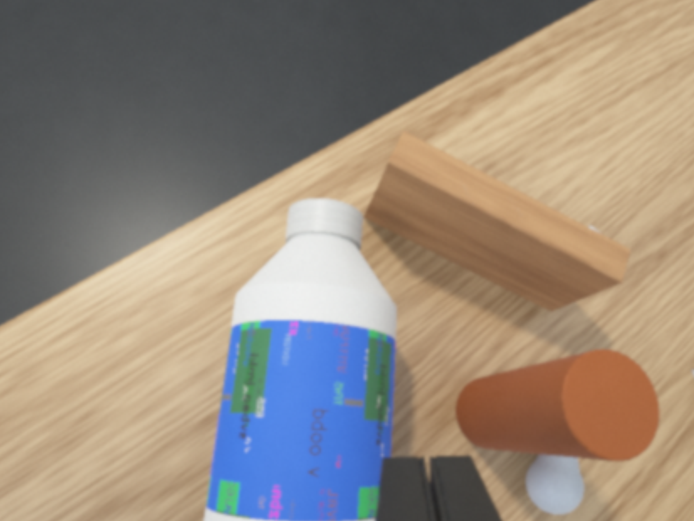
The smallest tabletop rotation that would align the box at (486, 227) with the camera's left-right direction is 25°.
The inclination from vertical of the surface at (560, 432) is 0°.
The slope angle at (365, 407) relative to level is 33°.
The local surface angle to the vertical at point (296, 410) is 80°.
